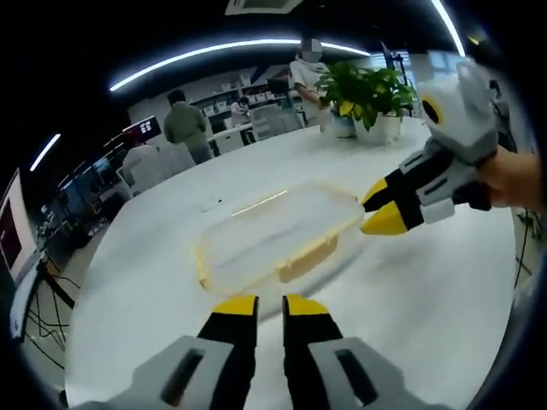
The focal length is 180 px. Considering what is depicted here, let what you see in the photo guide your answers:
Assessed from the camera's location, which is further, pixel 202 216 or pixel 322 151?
pixel 322 151

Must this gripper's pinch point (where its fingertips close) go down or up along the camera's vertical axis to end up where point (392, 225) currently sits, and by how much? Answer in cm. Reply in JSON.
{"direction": "up", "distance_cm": 3.8}

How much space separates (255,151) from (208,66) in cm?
485.9

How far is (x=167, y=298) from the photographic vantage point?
208mm

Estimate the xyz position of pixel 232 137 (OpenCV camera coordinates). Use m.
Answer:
(-0.582, -1.146, 2.601)

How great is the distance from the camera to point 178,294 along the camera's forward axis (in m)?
0.213

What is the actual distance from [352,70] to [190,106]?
2.151 meters

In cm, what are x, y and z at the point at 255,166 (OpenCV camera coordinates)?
(-5.2, -15.2, 59.8)

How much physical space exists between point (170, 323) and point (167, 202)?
48.0cm

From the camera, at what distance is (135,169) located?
38.01 inches

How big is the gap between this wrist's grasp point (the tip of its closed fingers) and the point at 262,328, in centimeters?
7.5

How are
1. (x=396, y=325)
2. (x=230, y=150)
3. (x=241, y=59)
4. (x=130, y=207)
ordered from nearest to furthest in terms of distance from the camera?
1. (x=396, y=325)
2. (x=130, y=207)
3. (x=230, y=150)
4. (x=241, y=59)

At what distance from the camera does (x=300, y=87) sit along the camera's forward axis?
1.185 meters

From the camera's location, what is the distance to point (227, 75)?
414.3 centimetres

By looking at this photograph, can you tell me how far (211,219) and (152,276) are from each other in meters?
0.172

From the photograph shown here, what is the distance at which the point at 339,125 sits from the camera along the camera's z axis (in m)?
0.660

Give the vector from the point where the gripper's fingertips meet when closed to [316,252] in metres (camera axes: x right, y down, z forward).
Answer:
(0.043, -0.015, 0.026)

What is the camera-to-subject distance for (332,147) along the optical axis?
1.980 ft

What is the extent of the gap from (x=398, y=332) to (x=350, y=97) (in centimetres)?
60.8

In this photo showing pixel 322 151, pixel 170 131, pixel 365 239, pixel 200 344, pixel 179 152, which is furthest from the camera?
pixel 170 131

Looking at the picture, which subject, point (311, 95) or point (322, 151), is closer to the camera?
point (322, 151)

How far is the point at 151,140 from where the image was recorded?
2379mm

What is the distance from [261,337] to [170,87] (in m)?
5.749

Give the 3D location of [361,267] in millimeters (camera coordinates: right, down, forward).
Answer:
(108, 66, 186)

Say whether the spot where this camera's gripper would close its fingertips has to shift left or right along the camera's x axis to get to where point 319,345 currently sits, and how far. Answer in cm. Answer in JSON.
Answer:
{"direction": "right", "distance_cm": 2.2}

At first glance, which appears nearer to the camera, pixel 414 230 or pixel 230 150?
pixel 414 230

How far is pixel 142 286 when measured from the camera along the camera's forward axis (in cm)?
23.4
